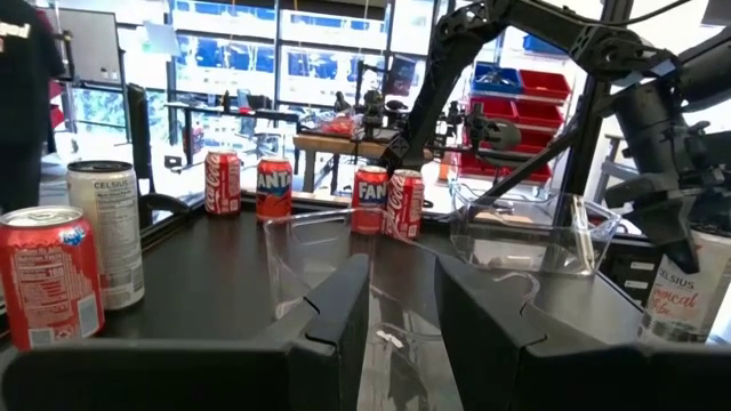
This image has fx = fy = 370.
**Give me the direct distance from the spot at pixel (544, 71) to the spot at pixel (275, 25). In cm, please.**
Close to 296.3cm.

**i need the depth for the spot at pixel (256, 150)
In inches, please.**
I'd estimate 166.8in.

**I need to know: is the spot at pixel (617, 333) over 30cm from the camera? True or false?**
True

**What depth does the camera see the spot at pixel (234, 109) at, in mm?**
Approximately 4296mm.

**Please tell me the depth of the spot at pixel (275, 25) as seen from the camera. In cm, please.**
425.7cm or so.

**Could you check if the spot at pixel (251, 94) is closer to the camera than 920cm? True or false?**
True

